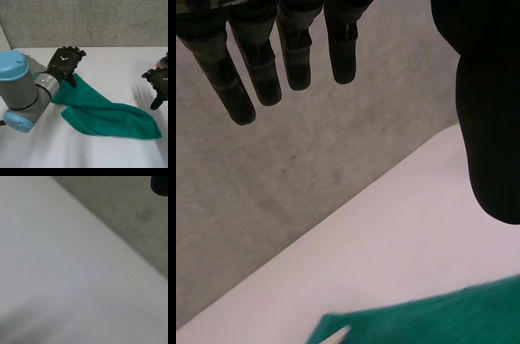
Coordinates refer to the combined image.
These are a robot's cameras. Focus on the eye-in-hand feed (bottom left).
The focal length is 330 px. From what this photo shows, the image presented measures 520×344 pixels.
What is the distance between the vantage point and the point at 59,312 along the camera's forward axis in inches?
13.43

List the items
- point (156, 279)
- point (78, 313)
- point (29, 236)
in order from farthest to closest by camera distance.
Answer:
point (156, 279)
point (29, 236)
point (78, 313)

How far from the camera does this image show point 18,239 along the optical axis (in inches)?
16.17

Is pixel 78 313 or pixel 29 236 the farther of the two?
pixel 29 236

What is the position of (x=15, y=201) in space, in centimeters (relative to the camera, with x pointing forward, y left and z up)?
(49.8, 10.5, 8.9)

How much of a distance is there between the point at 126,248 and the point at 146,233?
5.4cm

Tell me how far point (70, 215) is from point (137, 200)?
16.3cm

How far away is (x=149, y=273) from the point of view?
0.647 m

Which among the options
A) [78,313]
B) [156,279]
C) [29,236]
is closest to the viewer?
[78,313]

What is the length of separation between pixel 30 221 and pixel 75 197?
0.289m

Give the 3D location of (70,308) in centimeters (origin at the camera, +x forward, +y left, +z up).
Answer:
(35.8, 1.5, -5.5)

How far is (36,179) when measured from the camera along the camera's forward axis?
2.158 feet

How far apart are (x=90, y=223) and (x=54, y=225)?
0.498 ft

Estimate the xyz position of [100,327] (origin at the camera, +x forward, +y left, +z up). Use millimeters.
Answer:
(368, -19, -77)

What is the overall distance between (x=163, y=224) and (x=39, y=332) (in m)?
0.457

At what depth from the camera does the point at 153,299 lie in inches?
21.25

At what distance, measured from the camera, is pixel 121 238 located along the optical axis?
2.353 ft

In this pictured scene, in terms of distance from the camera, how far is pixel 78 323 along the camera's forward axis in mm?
347

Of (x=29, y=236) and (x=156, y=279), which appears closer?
(x=29, y=236)

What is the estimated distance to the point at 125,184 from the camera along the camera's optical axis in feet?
2.287

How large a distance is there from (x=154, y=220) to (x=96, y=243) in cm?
16.7

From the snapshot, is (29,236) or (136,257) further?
(136,257)

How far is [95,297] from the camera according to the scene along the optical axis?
416mm
